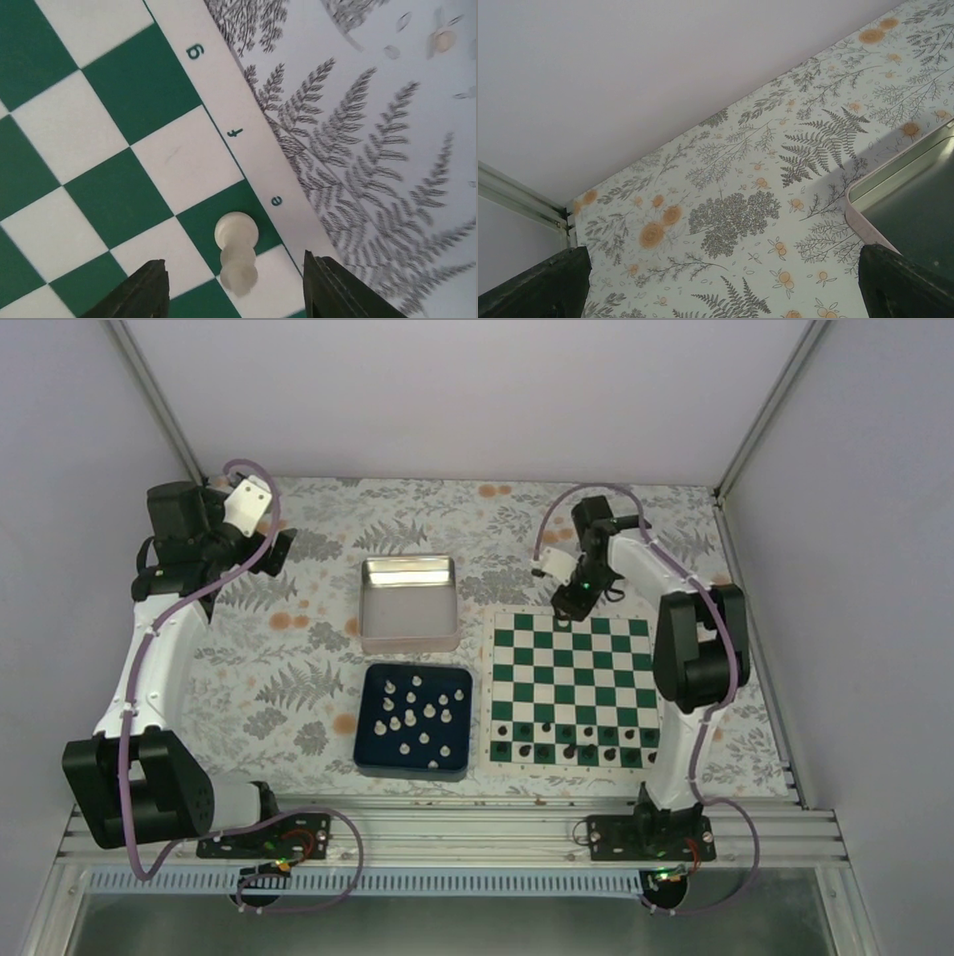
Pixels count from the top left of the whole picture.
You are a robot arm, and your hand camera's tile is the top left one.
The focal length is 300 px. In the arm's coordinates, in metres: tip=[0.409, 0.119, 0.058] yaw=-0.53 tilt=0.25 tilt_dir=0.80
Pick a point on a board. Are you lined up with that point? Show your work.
Board: at (45, 139)
Where the gripper would land: (240, 260)
Error right in the picture ≈ -0.084 m
Error up in the picture ≈ 0.040 m
Picture right, in the arm's axes = (cos(yaw), sin(yaw)) = (cos(-0.53), sin(-0.53)) = (0.863, -0.506)
Picture up, in the arm's axes = (-sin(yaw), cos(yaw)) = (0.506, 0.863)
Move = error right · picture right + error up · picture up = -0.084 · (0.863, -0.506) + 0.040 · (0.506, 0.863) = (-0.052, 0.077) m
Target = tip + move = (0.409, 0.119) + (-0.052, 0.077) = (0.357, 0.196) m
Length of the move = √((-0.052)² + 0.077²) = 0.093 m
Lined up (within 0.02 m)? 0.093 ≥ 0.02, so no
